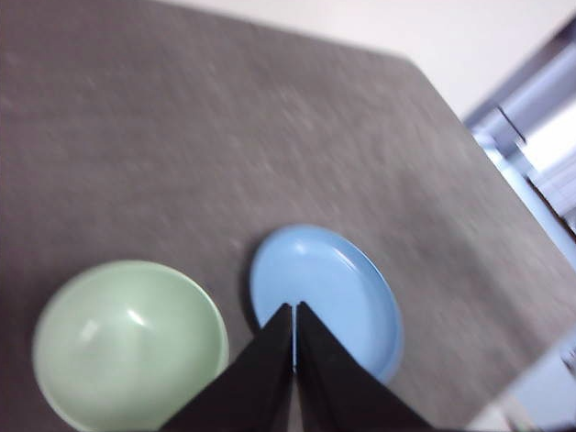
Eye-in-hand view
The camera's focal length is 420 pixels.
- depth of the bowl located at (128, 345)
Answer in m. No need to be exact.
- approx. 0.36 meters
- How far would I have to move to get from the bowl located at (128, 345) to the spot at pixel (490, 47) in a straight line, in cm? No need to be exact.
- approx. 124 centimeters
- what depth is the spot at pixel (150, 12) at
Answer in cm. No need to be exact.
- approx. 67 centimeters
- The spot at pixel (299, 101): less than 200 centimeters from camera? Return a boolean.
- true
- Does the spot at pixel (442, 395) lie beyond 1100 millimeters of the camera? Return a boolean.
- false
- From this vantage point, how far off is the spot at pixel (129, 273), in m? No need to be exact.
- approx. 0.35 meters
